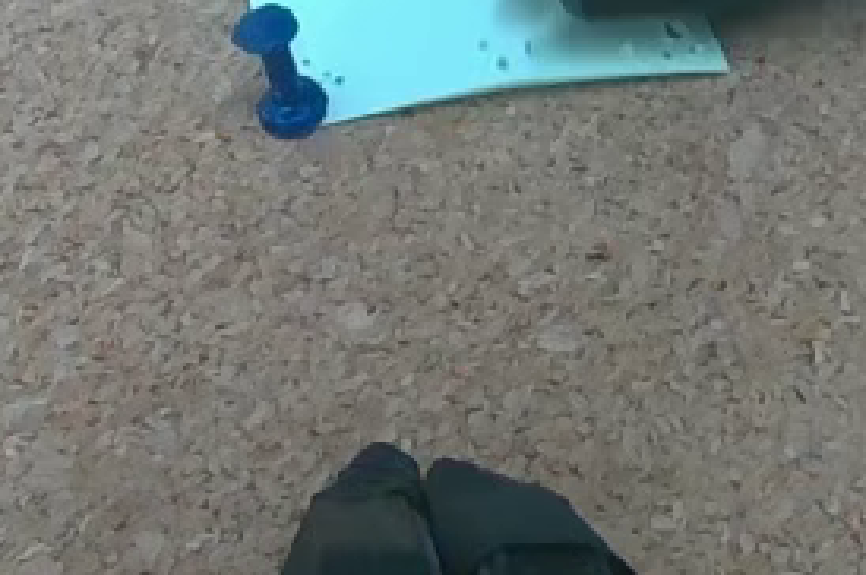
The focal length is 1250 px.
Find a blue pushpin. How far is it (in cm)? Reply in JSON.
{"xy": [292, 108], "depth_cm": 13.2}
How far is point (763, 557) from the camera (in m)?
0.105
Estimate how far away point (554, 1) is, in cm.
14.4
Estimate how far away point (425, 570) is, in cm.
7.9
